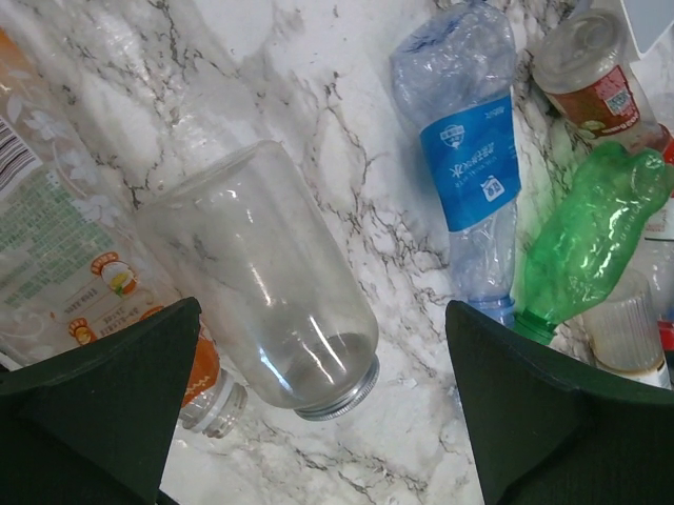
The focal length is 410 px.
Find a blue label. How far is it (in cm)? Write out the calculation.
Position in the image: (469, 146)
Opposite edges: (462, 112), (495, 211)
Apparent span = √((495 - 462)² + (211 - 112)²) = 104 px
True span ≈ 5.9 cm
Depth = focal length · true span / apparent span = 410 · 5.9 / 104 = 23.3 cm
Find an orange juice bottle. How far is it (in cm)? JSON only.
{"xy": [80, 278], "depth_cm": 15.3}
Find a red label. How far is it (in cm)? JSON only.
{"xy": [602, 109], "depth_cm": 26.8}
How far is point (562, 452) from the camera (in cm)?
7.2
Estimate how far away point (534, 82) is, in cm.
30.1
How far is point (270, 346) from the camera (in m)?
0.173
